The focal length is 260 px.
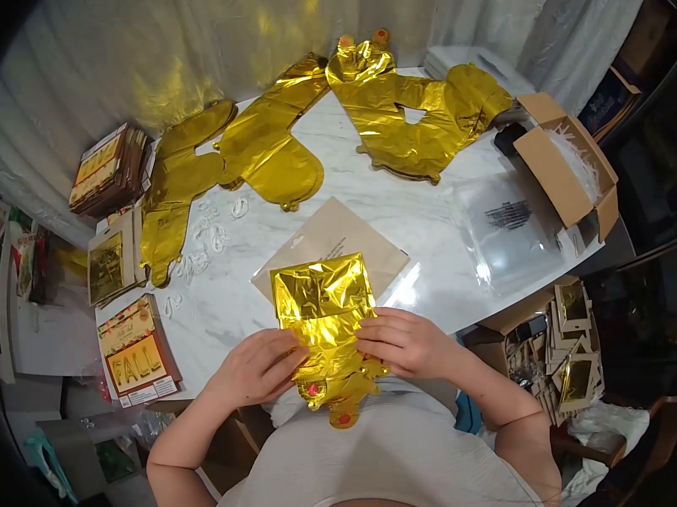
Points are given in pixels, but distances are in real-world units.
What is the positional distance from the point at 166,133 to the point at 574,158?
974mm

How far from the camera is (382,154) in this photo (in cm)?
44.2

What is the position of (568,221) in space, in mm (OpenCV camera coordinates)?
(412, -54, 330)

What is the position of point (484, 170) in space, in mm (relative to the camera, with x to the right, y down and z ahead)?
(285, -162, 433)

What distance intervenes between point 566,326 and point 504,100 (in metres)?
0.71

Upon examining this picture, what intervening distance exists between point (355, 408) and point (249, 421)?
37.5 cm

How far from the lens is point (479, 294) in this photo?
371 mm

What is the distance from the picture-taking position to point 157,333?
0.36 m

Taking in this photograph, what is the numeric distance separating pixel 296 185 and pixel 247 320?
0.792ft

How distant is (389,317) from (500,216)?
0.28 meters

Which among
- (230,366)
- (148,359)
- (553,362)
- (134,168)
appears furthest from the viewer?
(553,362)

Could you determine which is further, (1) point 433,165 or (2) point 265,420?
(2) point 265,420

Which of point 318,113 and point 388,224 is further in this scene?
point 318,113

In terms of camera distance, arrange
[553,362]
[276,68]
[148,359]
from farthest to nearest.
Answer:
[553,362]
[276,68]
[148,359]

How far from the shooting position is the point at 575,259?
0.37m

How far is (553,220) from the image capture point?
1.292ft

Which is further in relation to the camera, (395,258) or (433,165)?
(433,165)

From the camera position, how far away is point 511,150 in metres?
0.44

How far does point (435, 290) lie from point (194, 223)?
0.43 m

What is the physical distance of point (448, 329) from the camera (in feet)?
1.17

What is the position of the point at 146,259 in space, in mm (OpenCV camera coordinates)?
(-375, 16, 404)

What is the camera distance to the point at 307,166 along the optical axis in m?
0.45

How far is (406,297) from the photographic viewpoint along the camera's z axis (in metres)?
0.38
